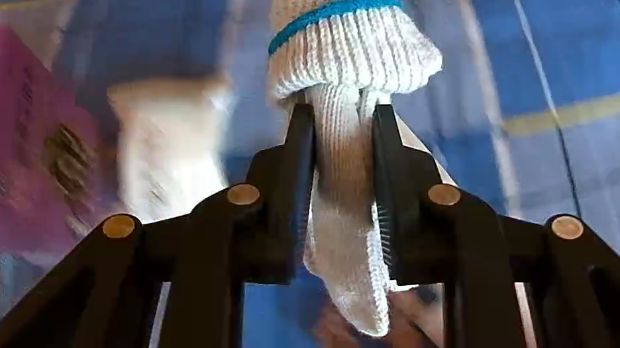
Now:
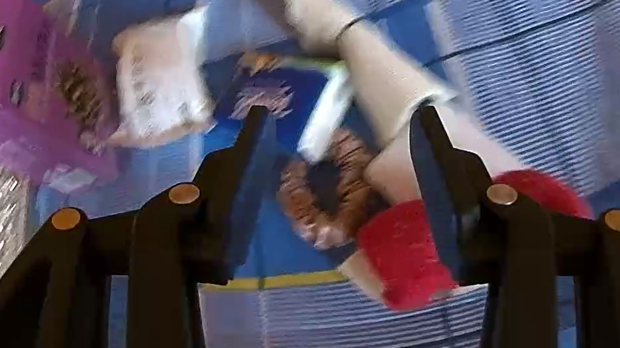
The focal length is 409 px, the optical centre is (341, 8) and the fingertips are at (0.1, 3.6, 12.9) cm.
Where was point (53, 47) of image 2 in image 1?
[41, 111]
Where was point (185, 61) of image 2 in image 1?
[206, 156]
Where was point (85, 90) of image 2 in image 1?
[76, 162]
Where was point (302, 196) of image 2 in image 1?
[347, 341]
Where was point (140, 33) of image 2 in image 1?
[150, 104]
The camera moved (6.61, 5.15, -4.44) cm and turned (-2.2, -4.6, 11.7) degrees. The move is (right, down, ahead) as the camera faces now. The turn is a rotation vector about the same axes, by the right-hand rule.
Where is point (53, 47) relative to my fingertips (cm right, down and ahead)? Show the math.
Match in image 1: (41, 111)
Lens distortion: too large to triangulate
Estimated depth: about 23.9 cm
Right of the camera: about -20.6 cm
Down from the camera: about 2.8 cm
From the fingertips = (right, down, depth) - fingertips = (-20.6, 2.8, 23.9) - (0.1, 3.6, 12.9) = (-20.7, -0.8, 11.0) cm
Between the fingers? no
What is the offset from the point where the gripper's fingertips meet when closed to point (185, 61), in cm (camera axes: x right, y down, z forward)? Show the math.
Match in image 1: (206, 156)
Lens distortion: too large to triangulate
Estimated depth: about 26.4 cm
Right of the camera: about -10.7 cm
Down from the camera: about 3.6 cm
From the fingertips = (right, down, depth) - fingertips = (-10.7, 3.6, 26.4) - (0.1, 3.6, 12.9) = (-10.8, 0.0, 13.5) cm
Between the fingers? no
